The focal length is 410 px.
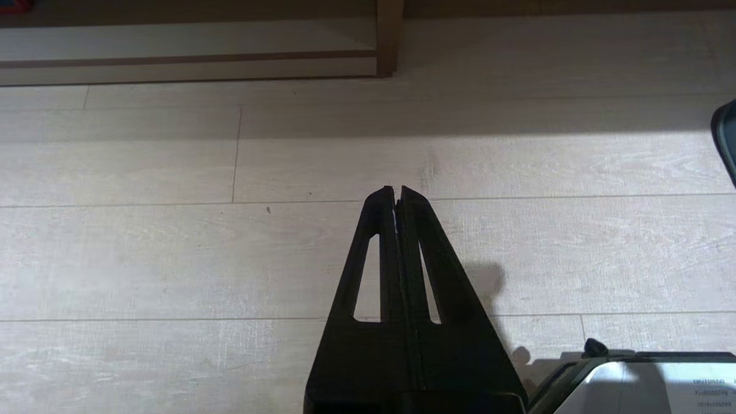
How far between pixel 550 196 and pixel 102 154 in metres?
0.805

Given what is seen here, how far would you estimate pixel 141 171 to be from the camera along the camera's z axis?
0.727 meters

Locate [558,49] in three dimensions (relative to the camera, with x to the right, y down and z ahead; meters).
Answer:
(0.367, -0.302, 0.795)

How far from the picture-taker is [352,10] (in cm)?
73.8

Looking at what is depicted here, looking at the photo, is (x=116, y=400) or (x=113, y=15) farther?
(x=113, y=15)

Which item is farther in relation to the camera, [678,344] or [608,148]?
[608,148]

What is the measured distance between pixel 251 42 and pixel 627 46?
70.8 centimetres

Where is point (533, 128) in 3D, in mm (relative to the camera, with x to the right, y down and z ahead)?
(301, -142, 745)

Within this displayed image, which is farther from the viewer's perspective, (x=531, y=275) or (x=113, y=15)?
(x=113, y=15)

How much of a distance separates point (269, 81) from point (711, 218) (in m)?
0.814

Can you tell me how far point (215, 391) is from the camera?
0.607m

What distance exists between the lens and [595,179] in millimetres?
713

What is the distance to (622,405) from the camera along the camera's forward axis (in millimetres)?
379

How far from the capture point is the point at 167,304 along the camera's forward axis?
65.1 centimetres

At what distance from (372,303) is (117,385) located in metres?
0.414

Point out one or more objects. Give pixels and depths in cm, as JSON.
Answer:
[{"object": "shoe shelf", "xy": [165, 51], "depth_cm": 72.0}]

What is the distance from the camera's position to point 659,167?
718 millimetres

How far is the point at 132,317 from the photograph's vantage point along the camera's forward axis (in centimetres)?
64.5
